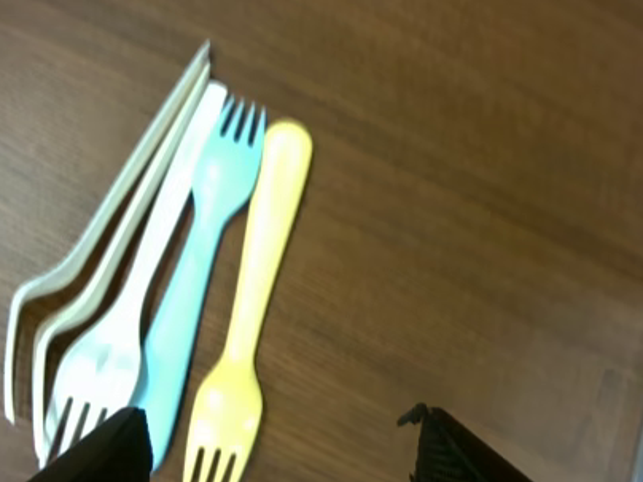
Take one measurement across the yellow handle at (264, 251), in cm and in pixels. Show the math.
Actual size ≈ 10.4 cm
Edges: (241, 360), (293, 121)
Size in pixels = √((293 − 241)² + (360 − 121)²) = 245 px
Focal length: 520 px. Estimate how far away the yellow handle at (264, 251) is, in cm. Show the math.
Depth = focal length × actual size ÷ size in pixels = 520 × 10.4 ÷ 245 = 22.1 cm
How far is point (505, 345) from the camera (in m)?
0.23
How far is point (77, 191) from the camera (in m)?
0.21
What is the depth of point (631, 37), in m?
0.28
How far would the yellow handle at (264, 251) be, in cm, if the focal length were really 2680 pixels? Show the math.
Depth = focal length × actual size ÷ size in pixels = 2680 × 10.4 ÷ 245 = 113.8 cm
